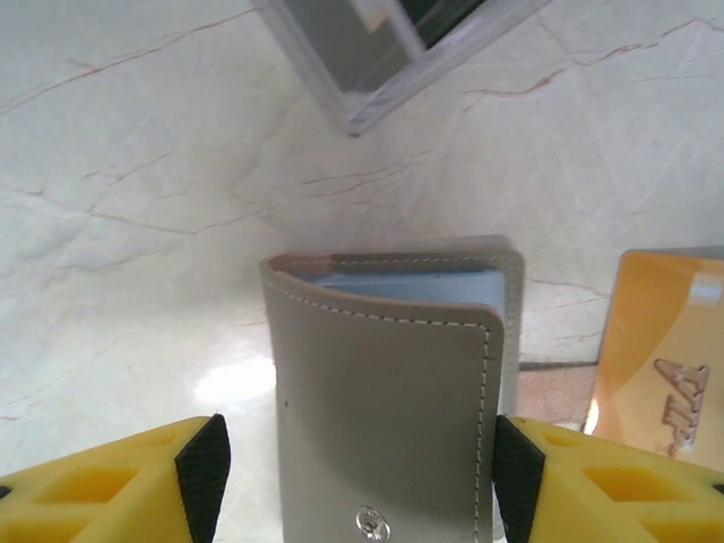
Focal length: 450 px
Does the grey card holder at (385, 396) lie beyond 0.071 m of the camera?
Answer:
Yes
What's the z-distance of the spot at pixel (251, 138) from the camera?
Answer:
0.128 m
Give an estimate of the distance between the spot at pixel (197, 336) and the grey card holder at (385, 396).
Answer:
0.073 m
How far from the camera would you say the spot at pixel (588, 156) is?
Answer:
0.133 m
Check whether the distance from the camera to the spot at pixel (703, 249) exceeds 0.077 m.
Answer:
Yes
